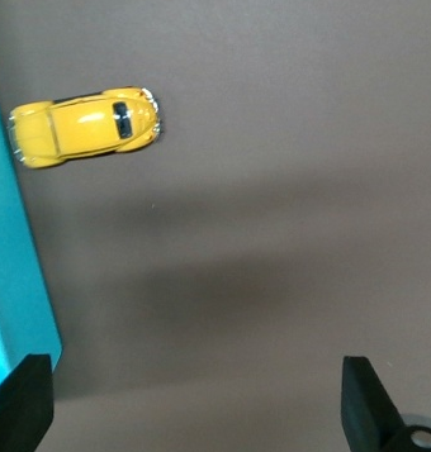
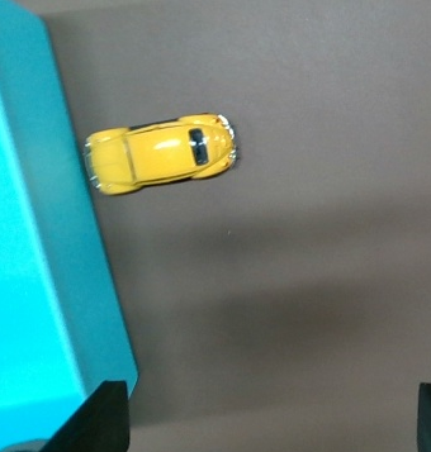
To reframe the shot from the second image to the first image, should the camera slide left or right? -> right
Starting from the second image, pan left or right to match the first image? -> right
